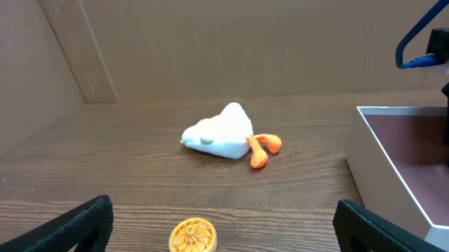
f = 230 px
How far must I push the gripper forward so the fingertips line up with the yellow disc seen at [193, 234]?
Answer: 3.9 inches
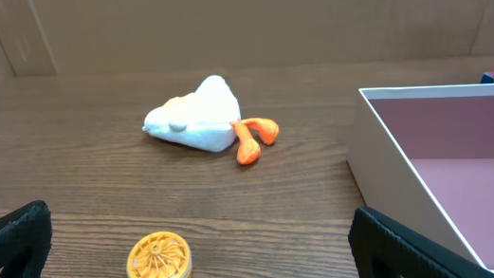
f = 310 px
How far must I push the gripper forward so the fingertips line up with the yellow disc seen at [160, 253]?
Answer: 3.9 inches
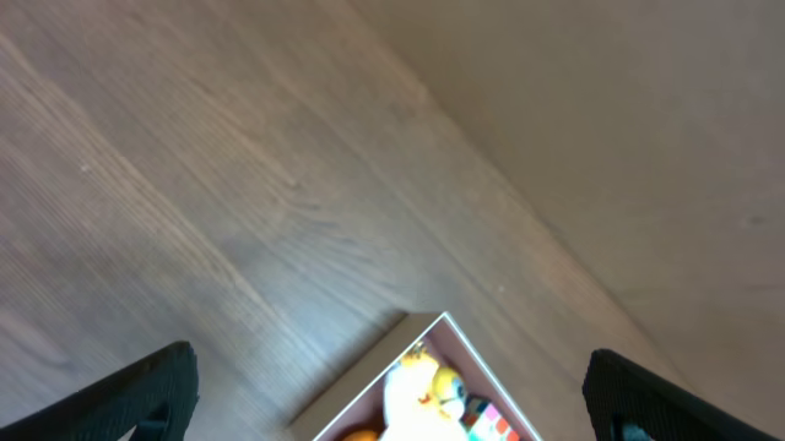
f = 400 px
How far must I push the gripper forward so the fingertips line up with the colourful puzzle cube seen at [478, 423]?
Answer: 9.1 inches
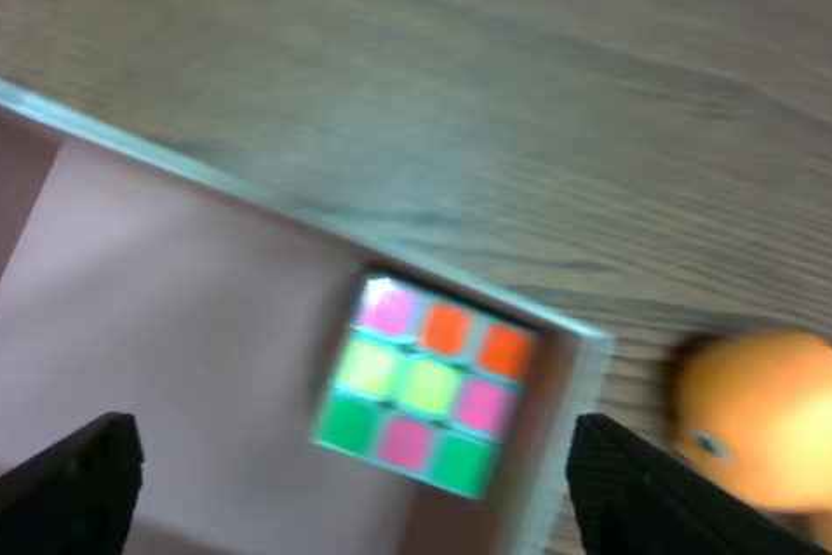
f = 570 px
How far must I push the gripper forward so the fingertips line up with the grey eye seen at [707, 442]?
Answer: 3.5 inches
